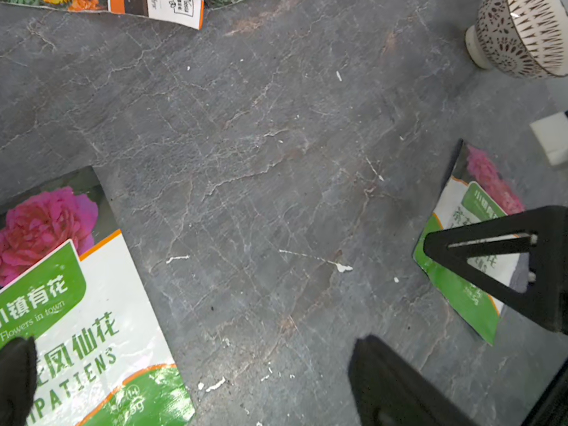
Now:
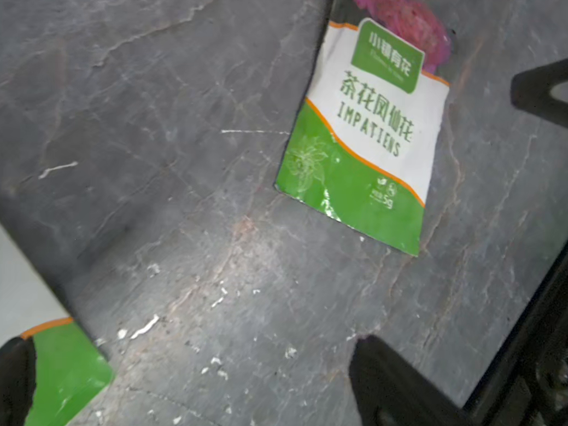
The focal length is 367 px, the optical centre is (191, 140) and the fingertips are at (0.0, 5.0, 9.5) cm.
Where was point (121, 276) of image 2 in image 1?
[205, 342]
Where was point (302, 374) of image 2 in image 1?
out of view
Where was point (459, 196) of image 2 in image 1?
[448, 333]
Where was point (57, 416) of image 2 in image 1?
out of view
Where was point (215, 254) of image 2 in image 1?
[267, 340]
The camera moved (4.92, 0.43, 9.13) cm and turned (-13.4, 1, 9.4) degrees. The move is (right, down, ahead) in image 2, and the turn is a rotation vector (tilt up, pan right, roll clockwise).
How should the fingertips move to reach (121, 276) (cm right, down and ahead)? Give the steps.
Match in image 1: (205, 342)
Lens distortion: small
Without the rotation = (205, 342) rotated by (13.4, -1, -9.4) degrees = (221, 238)
Disparity in x = 221 - 121 = 100 px
Pixels from centre = 221 - 191 = 30 px
Depth = (focal length × move right - pixels from centre × move ahead) / disparity = (367 × 4.92 - 30 × 9.13) / 100 = (1805.64 - 273.9) / 100 = 1531.74 / 100 = 15.3 cm
Right of the camera ≈ -3.0 cm
Down from the camera ≈ 5.3 cm
Offset = (right, down, depth) - fingertips = (-3.0, 5.3, 15.3) - (0.0, 5.0, 9.5) = (-3.0, 0.3, 5.8) cm
Between the fingers? no
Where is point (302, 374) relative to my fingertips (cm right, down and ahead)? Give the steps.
Match in image 1: out of view, so can't triangulate
Estimated depth ≈ 18.7 cm
Right of the camera ≈ 5.6 cm
Down from the camera ≈ 11.2 cm
Offset = (right, down, depth) - fingertips = (5.6, 11.2, 18.7) - (0.0, 5.0, 9.5) = (5.6, 6.2, 9.2) cm
Between the fingers? no
